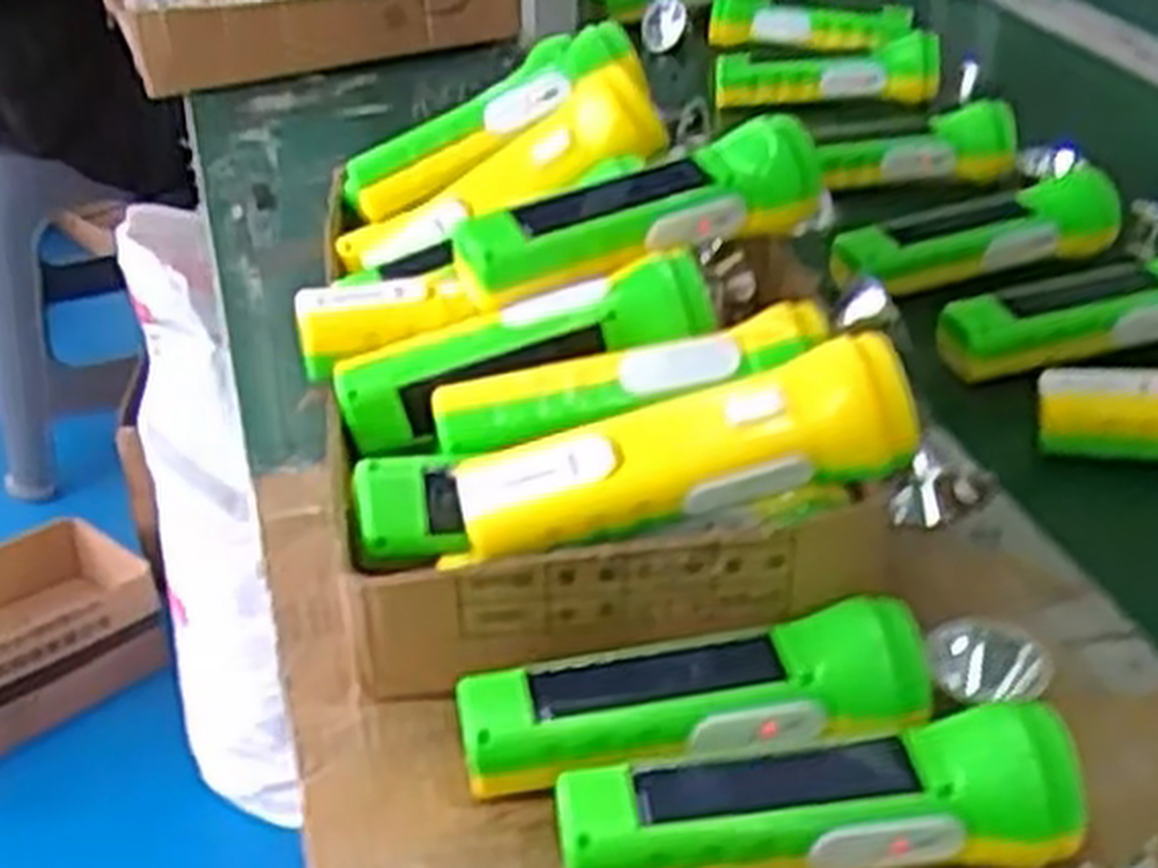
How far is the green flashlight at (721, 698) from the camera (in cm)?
51.7
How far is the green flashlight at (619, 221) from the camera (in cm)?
64.2
